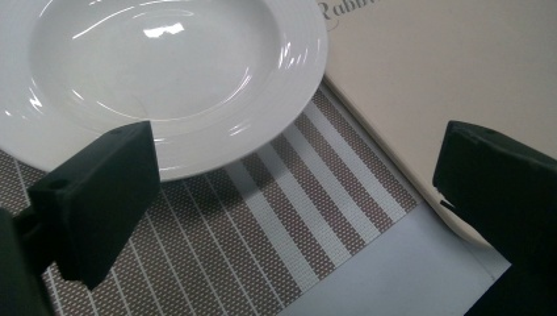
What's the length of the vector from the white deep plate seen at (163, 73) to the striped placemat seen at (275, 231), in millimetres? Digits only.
131

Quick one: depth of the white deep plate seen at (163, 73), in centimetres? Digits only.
19.6

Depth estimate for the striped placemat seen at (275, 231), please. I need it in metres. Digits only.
0.161

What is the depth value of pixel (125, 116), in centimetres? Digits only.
17.8

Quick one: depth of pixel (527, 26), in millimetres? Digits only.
262

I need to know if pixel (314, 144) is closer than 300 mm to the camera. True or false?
true

